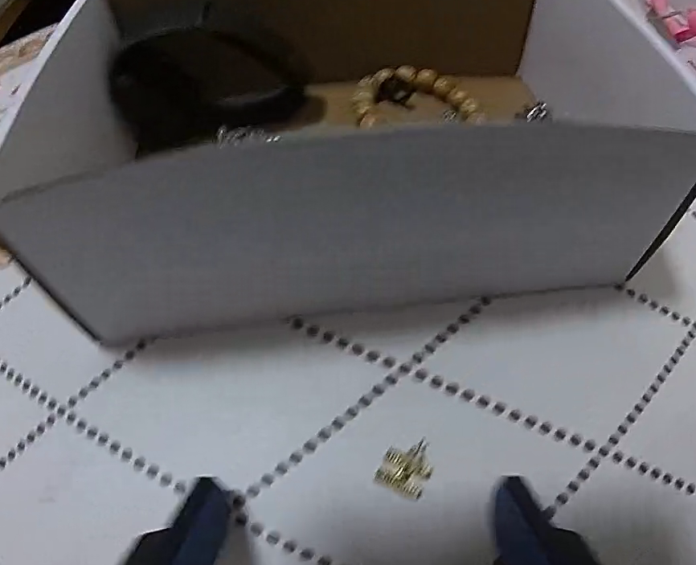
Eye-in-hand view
<question>How far away from the viewer does pixel [452, 373] sit?
Options: 13.6 cm | 25.2 cm | 4.0 cm | 7.4 cm</question>
<answer>13.6 cm</answer>
<question>Measure pixel [417, 259] to pixel [452, 373], straight line.
Options: 3.5 cm | 2.1 cm</question>
<answer>3.5 cm</answer>
<question>What's the camera depth reading for pixel [30, 385]?
Options: 60.1 cm | 22.5 cm | 13.7 cm | 36.7 cm</question>
<answer>13.7 cm</answer>
